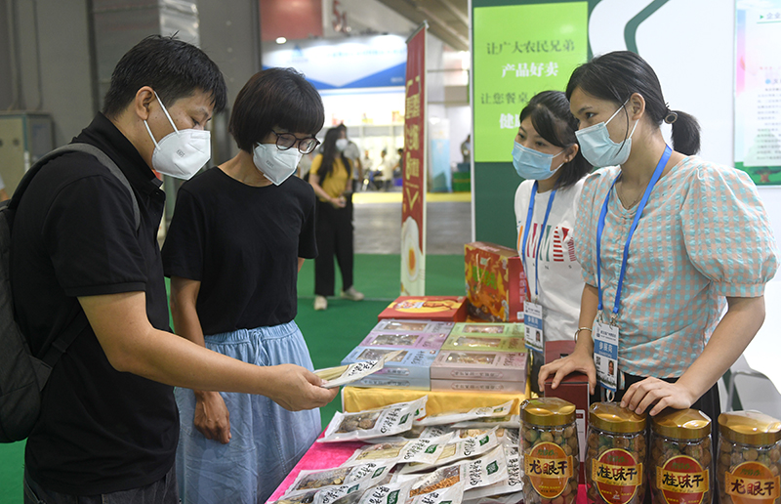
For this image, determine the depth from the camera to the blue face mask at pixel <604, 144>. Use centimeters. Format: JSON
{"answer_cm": 193.4}

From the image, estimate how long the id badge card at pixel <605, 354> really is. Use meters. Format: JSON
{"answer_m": 0.151}

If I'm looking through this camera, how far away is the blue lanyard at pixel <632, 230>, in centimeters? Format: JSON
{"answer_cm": 185.1}

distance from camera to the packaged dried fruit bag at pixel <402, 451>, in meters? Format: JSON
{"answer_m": 2.012}

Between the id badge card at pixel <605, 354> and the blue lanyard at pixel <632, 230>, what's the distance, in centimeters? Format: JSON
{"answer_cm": 28.5}

